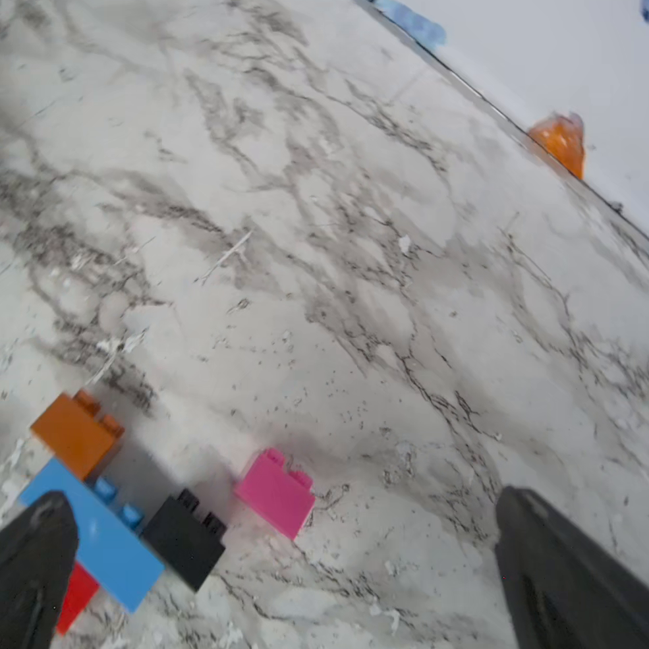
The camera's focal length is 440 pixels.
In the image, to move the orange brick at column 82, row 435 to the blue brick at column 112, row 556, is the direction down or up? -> down
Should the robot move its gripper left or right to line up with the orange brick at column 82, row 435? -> left
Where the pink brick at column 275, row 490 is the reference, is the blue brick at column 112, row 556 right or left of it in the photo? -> left
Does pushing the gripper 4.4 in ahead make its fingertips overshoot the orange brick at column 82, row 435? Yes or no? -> yes
